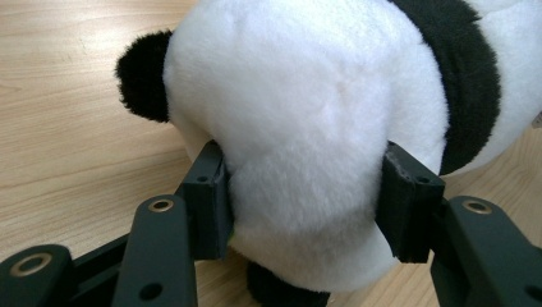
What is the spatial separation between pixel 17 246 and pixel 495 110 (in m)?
0.207

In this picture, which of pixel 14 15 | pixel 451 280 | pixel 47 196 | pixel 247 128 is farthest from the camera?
pixel 14 15

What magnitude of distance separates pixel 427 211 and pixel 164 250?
6.3 cm

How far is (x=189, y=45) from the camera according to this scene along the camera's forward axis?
8.5 cm

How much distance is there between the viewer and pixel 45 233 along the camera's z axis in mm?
119

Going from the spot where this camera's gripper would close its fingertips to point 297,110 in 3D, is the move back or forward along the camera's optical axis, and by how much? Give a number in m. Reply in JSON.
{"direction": "back", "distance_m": 0.025}

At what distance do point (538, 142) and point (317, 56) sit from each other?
42.0 cm

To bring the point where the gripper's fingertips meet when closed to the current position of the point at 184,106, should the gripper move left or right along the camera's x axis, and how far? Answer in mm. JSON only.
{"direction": "left", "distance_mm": 39}

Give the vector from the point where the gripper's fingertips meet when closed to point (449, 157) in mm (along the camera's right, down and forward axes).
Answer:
(64, 0, 2)

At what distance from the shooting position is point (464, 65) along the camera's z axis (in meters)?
0.106

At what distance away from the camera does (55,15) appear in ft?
0.653

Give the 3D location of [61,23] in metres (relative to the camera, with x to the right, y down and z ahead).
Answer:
(-0.150, -0.093, 0.197)

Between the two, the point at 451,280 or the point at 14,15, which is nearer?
the point at 451,280

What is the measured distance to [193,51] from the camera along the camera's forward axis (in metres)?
0.085

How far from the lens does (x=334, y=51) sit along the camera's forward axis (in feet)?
0.284

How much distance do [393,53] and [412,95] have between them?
0.018 meters

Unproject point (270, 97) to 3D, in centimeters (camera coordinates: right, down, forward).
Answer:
(0.0, -1.8, 8.7)

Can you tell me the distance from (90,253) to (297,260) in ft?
0.209

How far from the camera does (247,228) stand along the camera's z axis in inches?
3.55

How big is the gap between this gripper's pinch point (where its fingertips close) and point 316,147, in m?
0.024

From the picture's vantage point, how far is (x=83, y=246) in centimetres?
12.1

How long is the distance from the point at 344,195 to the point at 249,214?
30mm

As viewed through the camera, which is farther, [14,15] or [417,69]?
[14,15]

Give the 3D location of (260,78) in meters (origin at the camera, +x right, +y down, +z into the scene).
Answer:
(-0.003, -0.024, 0.088)

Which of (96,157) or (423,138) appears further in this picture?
(96,157)

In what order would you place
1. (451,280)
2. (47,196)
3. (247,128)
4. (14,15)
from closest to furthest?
(451,280), (247,128), (47,196), (14,15)

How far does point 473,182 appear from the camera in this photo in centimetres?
24.8
